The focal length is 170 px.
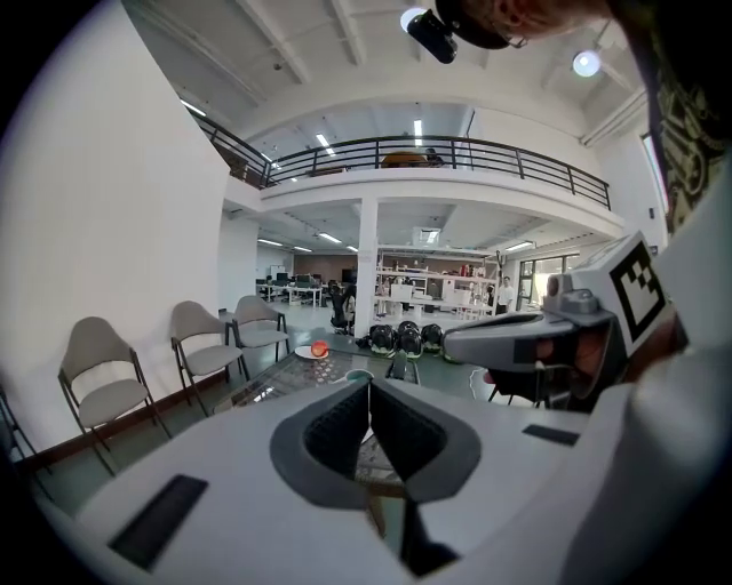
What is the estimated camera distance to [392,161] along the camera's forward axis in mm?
2656

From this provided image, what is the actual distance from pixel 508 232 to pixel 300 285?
6498 mm

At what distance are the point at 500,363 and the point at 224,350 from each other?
1595mm

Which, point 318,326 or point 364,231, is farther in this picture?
point 318,326

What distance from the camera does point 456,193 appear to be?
2.213m

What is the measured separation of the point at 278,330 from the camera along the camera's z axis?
168.4 centimetres

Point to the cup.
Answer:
[360, 374]

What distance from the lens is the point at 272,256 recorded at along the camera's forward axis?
5.749 meters

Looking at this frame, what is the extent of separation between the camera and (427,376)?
5.847 feet

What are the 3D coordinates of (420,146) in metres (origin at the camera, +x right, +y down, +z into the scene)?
(0.958, -2.657, 2.476)

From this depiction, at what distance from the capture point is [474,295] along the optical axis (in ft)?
8.023

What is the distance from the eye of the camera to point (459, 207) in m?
2.641

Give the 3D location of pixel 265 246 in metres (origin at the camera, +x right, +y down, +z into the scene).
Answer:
(-3.545, -1.695, 5.462)

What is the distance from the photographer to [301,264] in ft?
20.780

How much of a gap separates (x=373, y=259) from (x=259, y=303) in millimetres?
1682

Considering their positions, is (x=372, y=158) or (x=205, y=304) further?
(x=372, y=158)

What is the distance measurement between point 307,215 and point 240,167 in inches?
74.12
